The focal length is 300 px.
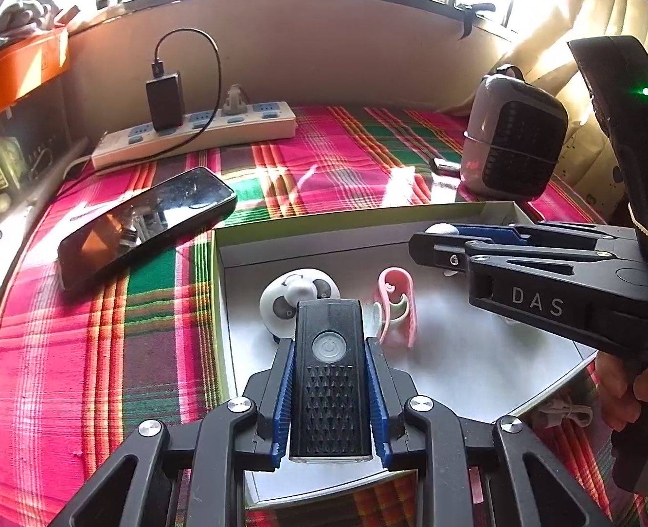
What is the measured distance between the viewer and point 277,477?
11.0 cm

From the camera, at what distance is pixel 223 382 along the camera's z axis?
0.112 m

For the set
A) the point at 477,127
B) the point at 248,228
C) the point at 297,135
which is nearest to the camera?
the point at 248,228

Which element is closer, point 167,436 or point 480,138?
point 167,436

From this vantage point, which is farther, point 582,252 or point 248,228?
point 248,228

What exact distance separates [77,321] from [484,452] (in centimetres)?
23.2

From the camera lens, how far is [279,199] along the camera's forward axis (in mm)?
249

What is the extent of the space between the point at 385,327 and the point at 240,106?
0.316 meters

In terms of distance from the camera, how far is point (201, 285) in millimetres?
182

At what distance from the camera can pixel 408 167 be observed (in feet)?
1.017

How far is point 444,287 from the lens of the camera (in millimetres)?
194

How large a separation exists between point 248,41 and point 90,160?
0.288 metres

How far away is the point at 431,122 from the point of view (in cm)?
43.5

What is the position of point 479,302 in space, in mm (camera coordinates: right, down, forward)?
(58, 14, 100)

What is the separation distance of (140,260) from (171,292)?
44 mm

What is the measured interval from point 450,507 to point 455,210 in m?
0.203

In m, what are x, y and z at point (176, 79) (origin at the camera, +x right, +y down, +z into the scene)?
(-0.164, -0.206, 0.258)

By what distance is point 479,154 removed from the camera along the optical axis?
0.251 metres

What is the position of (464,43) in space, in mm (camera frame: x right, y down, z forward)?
(252, -402, 390)

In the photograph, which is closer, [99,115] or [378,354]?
[378,354]

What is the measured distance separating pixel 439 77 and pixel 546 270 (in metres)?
0.515

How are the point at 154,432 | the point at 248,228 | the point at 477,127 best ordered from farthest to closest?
the point at 477,127
the point at 248,228
the point at 154,432

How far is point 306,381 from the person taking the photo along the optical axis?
100 mm
